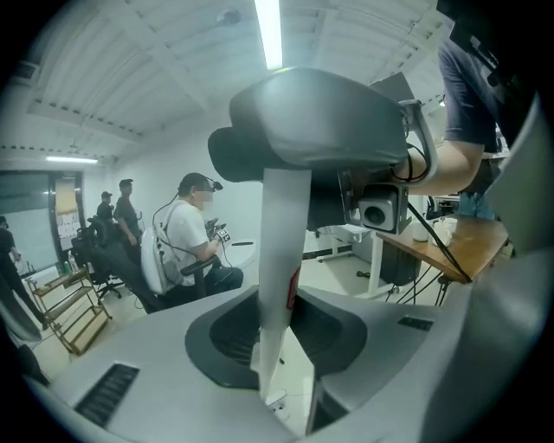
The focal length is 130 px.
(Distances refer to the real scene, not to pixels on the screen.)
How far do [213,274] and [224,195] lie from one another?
1361mm

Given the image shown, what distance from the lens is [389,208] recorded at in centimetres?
9.6

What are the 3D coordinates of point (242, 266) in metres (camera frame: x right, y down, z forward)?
(-0.305, 0.500, 1.253)

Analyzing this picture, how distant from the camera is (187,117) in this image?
6.060 ft

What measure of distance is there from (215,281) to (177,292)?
0.292 m

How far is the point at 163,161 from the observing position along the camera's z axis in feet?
6.421

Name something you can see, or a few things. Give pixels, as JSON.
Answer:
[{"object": "white pole", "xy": [281, 259]}]

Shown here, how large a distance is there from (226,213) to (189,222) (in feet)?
4.416

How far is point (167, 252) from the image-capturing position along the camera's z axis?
2.209 ft

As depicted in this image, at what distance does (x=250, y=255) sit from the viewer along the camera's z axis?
4.500 feet

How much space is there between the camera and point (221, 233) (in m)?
0.974

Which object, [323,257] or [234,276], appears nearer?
[234,276]

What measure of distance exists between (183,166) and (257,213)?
156.6 cm

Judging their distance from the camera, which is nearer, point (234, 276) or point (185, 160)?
point (234, 276)

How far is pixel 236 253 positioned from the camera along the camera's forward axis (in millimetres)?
1452

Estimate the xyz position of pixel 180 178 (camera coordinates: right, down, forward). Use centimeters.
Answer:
(-163.7, -67.5, 198.3)

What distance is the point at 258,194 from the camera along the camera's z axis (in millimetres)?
1948

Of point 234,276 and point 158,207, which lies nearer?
point 234,276
